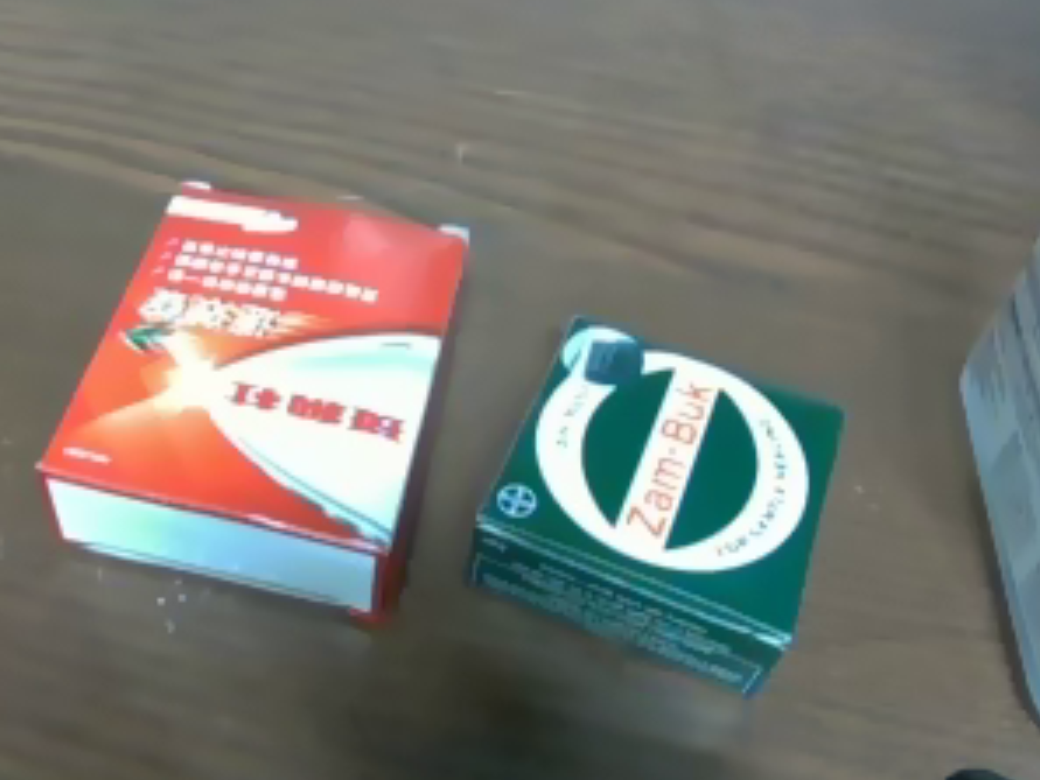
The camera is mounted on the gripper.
I need the width of the red box at <236, 438>.
A) 140 millimeters B) 69 millimeters

B) 69 millimeters

Give your best guess for how wide the dark green ointment box at <656, 498> is.
A) 61 millimeters B) 23 millimeters C) 37 millimeters D) 14 millimeters

A) 61 millimeters

I need the actual distance from the red box at <236, 438> to the dark green ointment box at <656, 498>, not the on-screen one.
A) 130 millimeters B) 84 millimeters C) 201 millimeters

B) 84 millimeters

